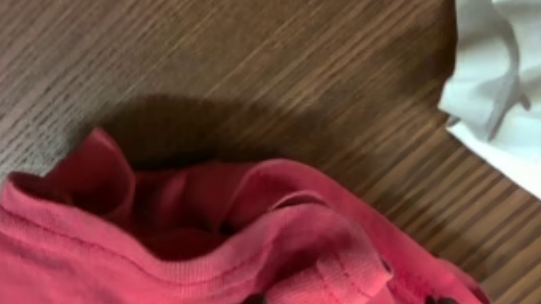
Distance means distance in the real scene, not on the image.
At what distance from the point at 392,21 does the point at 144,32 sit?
0.235 feet

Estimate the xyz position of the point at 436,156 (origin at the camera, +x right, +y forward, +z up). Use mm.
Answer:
(52, 155, -2)

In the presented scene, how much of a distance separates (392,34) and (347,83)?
0.020 meters

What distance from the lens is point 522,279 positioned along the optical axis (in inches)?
6.45

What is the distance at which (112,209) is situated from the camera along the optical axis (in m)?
0.151

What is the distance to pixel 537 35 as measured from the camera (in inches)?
4.84

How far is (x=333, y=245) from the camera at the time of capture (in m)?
0.131

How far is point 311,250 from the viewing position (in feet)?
0.437

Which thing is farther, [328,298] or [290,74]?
[290,74]

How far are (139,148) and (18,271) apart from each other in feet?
0.148

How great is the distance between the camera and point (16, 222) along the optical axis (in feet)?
0.464

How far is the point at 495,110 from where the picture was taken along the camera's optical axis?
13.4 centimetres

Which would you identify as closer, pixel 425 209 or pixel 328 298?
pixel 328 298

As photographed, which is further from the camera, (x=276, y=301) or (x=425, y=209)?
(x=425, y=209)

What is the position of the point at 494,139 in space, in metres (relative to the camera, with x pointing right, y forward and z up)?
(0.064, 0.139, 0.003)

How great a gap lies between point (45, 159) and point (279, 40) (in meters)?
0.082

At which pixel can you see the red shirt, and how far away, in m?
[174,292], 0.137 m

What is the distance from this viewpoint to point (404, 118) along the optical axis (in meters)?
0.153
